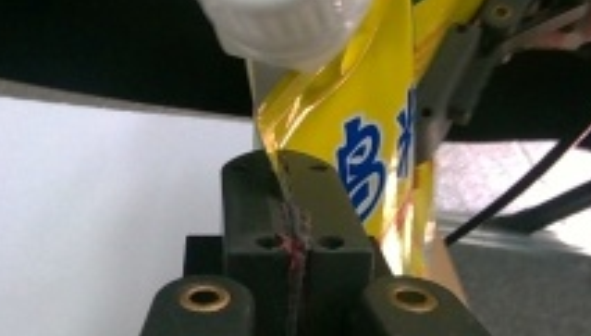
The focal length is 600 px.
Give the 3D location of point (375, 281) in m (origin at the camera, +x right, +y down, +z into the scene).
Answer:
(0.010, 0.015, 0.081)

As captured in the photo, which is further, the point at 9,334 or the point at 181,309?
the point at 9,334

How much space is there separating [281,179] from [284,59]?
0.069ft

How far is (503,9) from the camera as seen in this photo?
7.02 inches

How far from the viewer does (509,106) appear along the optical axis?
1.448 metres

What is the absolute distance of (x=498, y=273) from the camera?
1.372 metres

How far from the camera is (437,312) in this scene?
0.245ft

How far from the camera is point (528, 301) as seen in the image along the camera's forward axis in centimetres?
132.4

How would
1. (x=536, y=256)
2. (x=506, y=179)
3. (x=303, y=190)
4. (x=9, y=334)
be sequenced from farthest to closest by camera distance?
(x=506, y=179), (x=536, y=256), (x=9, y=334), (x=303, y=190)

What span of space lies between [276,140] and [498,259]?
1.383 meters

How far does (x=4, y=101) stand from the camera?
1.300 ft

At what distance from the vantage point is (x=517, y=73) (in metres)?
1.380

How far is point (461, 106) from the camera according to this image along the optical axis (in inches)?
7.12

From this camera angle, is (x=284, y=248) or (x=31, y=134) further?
(x=31, y=134)

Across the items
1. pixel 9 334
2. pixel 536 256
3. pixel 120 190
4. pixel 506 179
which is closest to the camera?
pixel 9 334

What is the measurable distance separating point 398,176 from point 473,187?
149.1 centimetres

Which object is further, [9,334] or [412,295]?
[9,334]

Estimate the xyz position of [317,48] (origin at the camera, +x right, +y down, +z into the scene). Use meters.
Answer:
(0.003, -0.020, 0.103)

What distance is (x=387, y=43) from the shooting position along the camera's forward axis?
12.2cm

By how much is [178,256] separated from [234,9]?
0.783 feet

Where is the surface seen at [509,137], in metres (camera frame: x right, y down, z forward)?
(0.501, -0.072, 1.515)

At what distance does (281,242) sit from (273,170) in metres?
0.025
